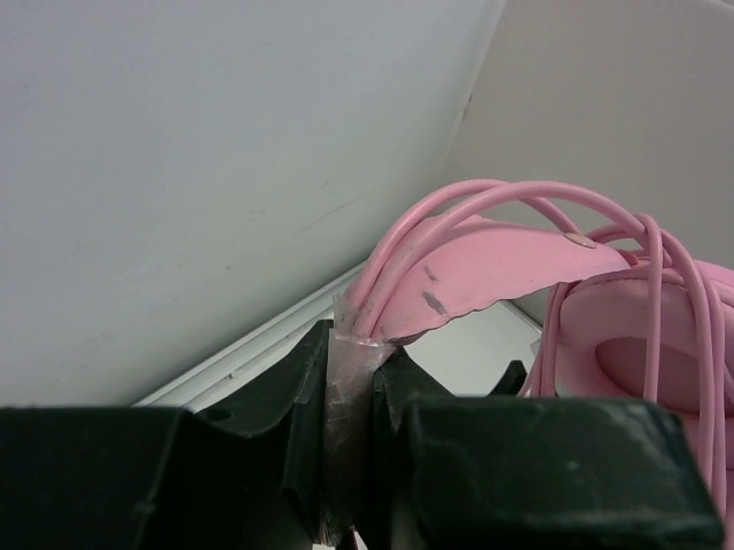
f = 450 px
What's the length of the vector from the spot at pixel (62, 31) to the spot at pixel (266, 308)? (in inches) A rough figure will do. 20 in
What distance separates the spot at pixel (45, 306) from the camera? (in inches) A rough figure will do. 17 in
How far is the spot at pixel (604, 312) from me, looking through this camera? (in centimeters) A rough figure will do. 18 cm
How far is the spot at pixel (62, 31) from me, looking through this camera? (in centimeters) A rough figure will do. 30 cm
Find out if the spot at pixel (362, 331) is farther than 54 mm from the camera yes
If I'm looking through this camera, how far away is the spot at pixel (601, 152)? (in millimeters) 702 mm
